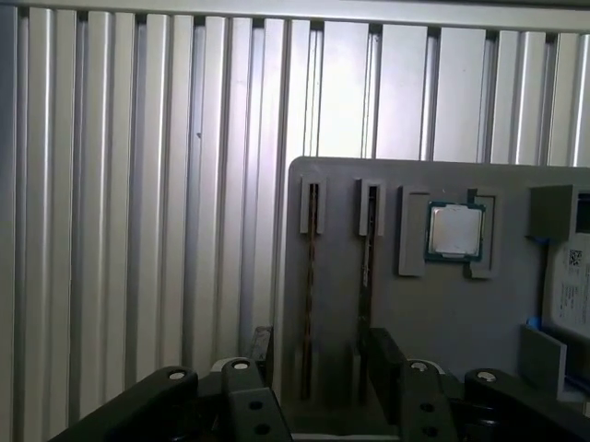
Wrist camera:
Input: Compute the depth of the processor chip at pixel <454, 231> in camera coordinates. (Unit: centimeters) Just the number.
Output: 22.9
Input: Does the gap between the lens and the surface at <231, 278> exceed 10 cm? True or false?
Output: true
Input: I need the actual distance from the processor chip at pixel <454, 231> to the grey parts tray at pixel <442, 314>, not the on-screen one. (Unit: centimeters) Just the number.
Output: 5.8
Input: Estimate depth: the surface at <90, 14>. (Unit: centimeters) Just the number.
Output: 24.6
